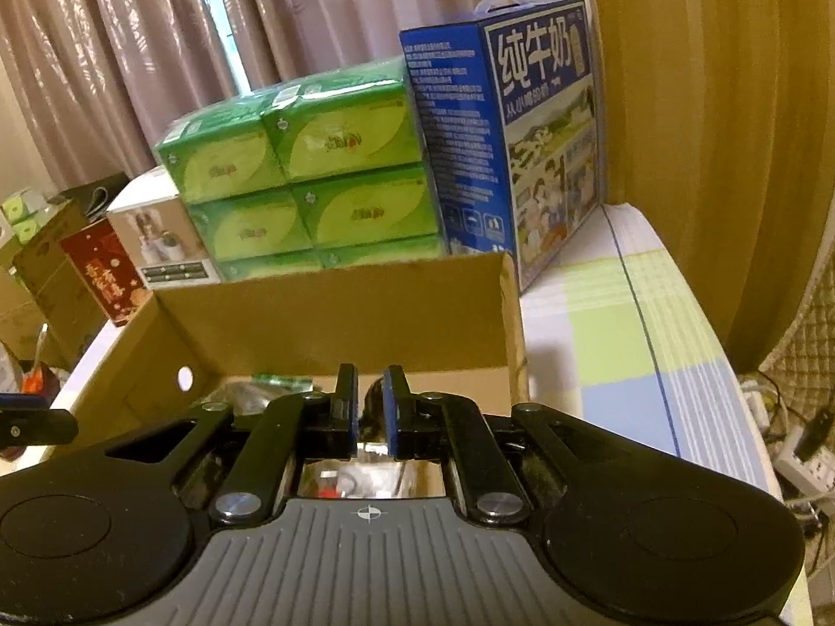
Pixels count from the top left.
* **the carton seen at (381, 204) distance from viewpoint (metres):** 0.421
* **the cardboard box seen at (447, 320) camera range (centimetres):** 35.2
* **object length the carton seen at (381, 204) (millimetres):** 130
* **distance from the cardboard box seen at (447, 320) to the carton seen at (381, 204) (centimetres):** 13.3
